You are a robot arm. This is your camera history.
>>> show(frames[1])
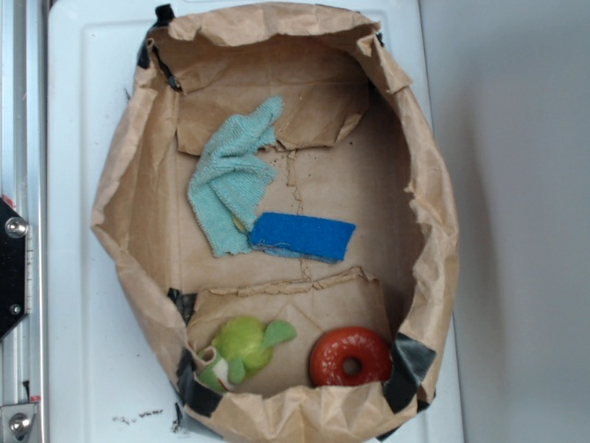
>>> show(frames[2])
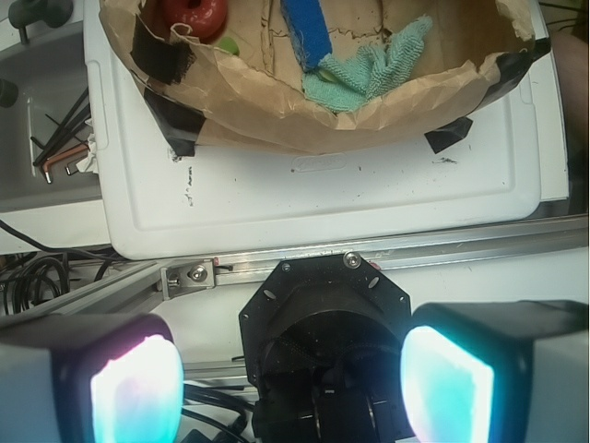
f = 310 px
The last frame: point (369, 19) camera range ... 25.6cm
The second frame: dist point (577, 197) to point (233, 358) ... 37.9cm
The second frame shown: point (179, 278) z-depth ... 28.1cm
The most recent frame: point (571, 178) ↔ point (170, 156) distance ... 38.9cm
